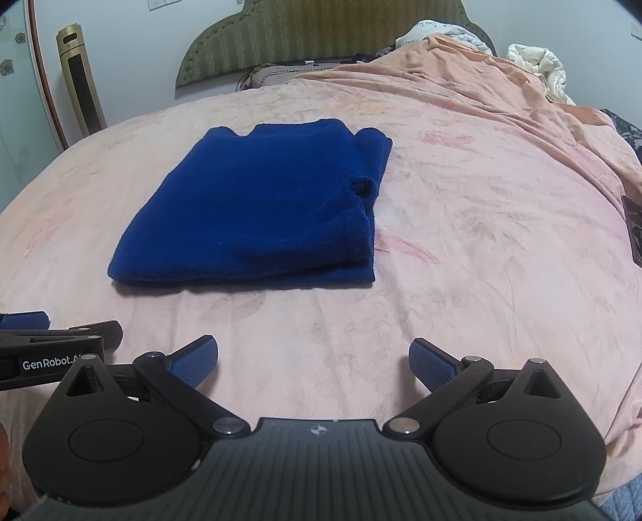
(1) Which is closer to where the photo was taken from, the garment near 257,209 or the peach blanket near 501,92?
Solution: the garment
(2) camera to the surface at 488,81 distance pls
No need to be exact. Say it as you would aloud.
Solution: fifty-three centimetres
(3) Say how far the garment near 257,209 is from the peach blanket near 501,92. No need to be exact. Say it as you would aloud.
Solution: sixty-five centimetres
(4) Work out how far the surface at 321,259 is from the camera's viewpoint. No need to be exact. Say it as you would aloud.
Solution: eighteen centimetres
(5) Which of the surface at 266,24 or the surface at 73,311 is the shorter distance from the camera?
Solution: the surface at 73,311
